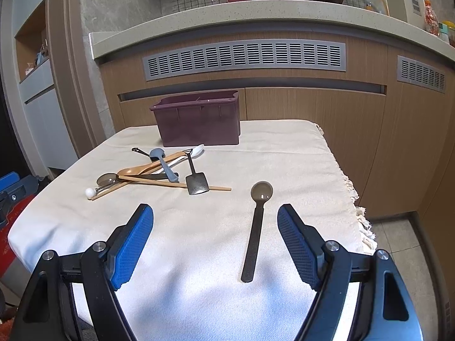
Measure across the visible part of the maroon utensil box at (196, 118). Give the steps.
True span: about 18.4 cm
Opposite edges: (155, 120), (239, 117)
Span in the image = sqrt((239 - 155)^2 + (120 - 117)^2) = 84 px
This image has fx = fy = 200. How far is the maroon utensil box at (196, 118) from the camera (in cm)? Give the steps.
Distance = focal length * true span / span in the image = 200 * 18.4 / 84 = 43.8 cm
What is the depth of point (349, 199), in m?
0.224
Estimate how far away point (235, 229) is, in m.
0.224
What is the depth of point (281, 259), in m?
0.175
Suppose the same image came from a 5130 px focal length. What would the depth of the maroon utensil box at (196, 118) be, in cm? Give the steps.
Distance = focal length * true span / span in the image = 5130 * 18.4 / 84 = 1123.7 cm
